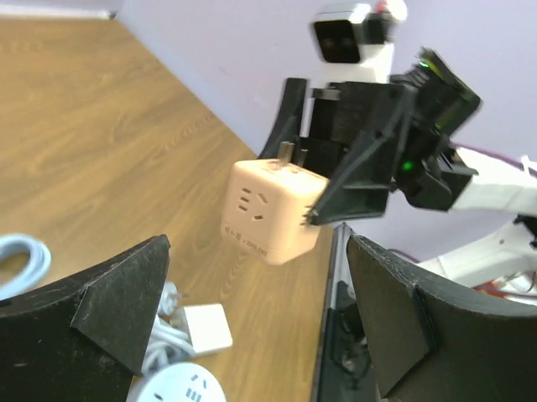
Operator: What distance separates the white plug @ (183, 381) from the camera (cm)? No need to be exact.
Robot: 32
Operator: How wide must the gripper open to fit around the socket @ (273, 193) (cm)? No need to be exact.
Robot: 6
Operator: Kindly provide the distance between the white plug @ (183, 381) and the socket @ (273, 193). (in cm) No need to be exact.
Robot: 23
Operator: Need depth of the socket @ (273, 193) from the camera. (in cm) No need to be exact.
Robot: 20
